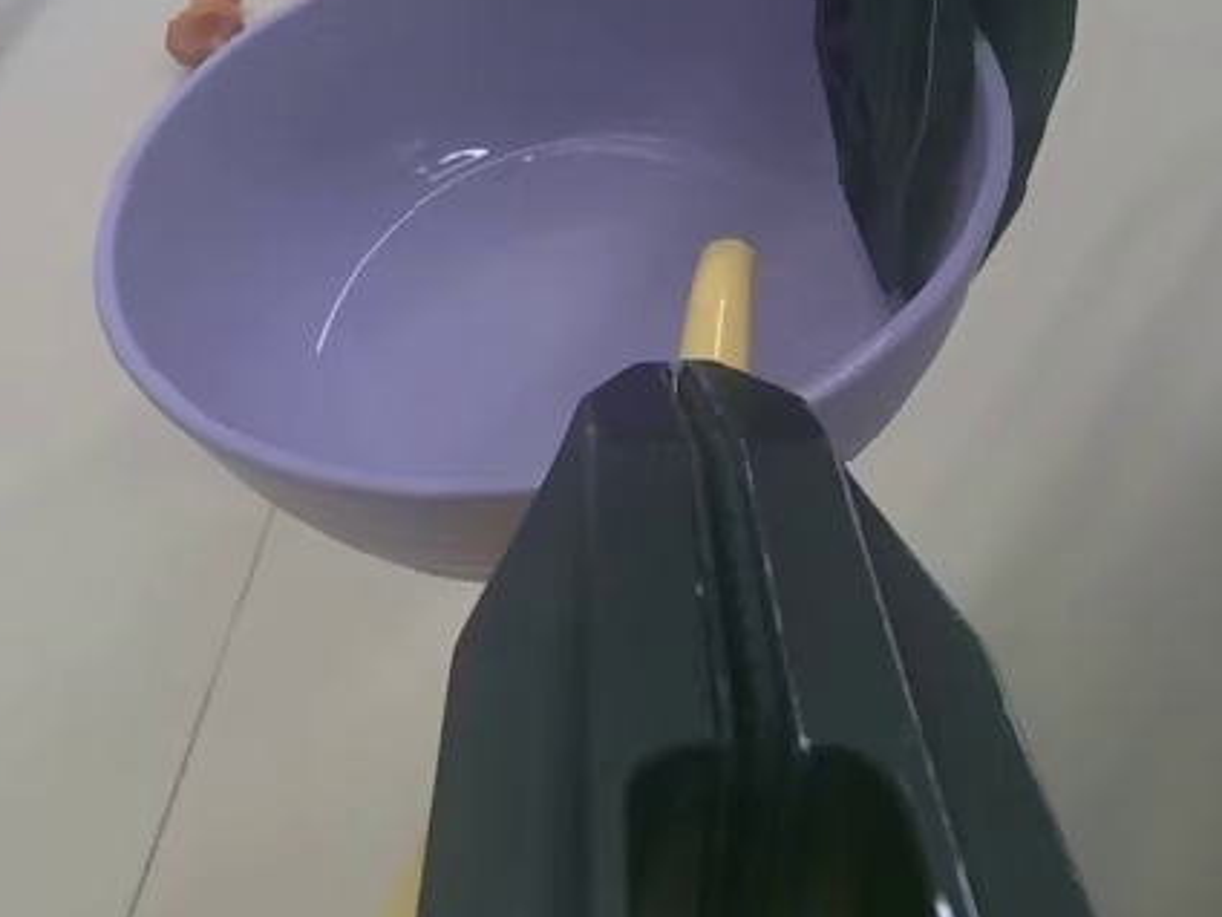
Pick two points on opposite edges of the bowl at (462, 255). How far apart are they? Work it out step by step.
Actual size ~ 11.6 cm
Endpoints: (122, 363), (1002, 86)
Size in pixels = sqrt((1002 - 122)**2 + (363 - 86)**2) = 923 px
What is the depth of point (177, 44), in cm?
51.1
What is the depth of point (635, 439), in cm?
7.4
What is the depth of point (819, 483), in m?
0.070
